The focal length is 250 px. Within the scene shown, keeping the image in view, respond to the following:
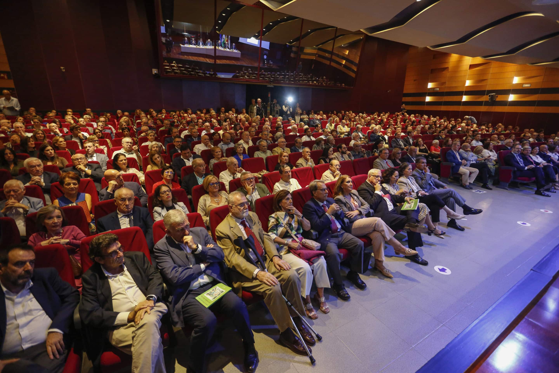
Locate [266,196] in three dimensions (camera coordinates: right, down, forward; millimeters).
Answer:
(-126, 103, 2496)

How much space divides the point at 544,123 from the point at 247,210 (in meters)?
14.8

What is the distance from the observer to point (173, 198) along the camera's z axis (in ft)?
8.14

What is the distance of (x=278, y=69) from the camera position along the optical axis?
11633 millimetres

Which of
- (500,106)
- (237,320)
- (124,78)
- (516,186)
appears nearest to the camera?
(237,320)

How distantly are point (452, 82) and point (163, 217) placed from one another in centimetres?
1730

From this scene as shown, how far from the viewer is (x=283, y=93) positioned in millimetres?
12633

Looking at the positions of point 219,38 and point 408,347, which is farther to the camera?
point 219,38

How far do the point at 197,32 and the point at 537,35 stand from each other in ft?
37.4

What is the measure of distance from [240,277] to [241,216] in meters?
0.47

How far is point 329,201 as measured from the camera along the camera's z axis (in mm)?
2637

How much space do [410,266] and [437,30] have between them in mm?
7829

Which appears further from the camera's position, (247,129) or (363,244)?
(247,129)

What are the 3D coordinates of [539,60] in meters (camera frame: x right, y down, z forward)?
(9.78, -4.75, 9.33)

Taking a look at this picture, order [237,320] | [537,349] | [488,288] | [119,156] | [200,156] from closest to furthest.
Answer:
[537,349] → [237,320] → [488,288] → [119,156] → [200,156]

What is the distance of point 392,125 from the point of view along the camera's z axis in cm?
966

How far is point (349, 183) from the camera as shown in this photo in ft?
9.00

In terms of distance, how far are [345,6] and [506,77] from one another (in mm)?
11127

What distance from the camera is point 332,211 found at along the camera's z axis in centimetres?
241

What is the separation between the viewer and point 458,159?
17.5ft

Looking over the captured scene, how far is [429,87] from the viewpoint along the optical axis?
15.4m

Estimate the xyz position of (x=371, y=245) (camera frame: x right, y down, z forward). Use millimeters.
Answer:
(965, 625, 2611)

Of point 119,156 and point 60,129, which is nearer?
point 119,156
